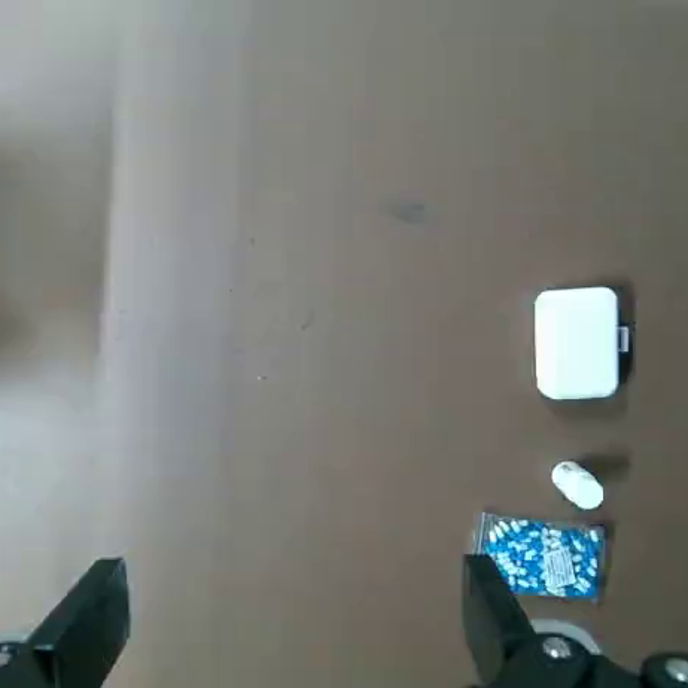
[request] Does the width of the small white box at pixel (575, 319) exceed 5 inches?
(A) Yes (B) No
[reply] (B)
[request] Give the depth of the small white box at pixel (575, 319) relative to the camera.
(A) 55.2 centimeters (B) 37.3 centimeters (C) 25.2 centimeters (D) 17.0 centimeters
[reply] (A)
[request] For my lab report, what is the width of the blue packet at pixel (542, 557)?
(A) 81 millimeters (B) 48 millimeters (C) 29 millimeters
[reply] (A)
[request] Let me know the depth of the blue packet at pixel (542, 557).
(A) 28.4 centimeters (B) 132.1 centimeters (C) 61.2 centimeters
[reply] (C)
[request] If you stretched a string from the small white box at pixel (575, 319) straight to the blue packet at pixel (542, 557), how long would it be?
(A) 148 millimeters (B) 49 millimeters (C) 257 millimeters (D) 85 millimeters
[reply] (C)
